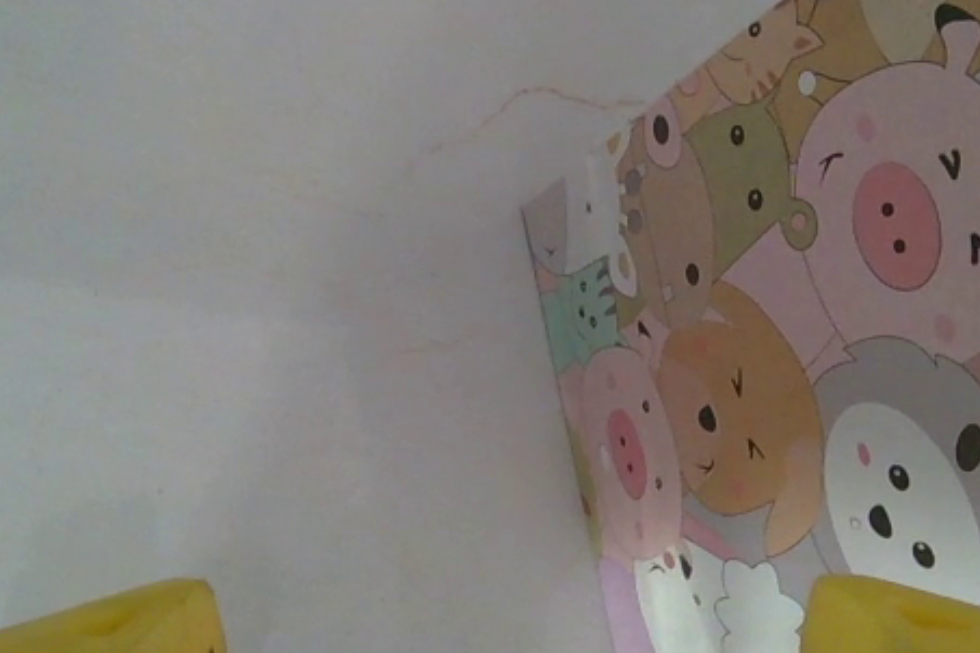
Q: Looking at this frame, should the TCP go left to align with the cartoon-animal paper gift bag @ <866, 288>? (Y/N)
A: N
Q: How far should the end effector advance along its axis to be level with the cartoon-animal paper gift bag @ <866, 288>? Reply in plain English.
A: Counting only the direction the gripper points, the cartoon-animal paper gift bag @ <866, 288> is ahead of the jaw tips by 97 mm.
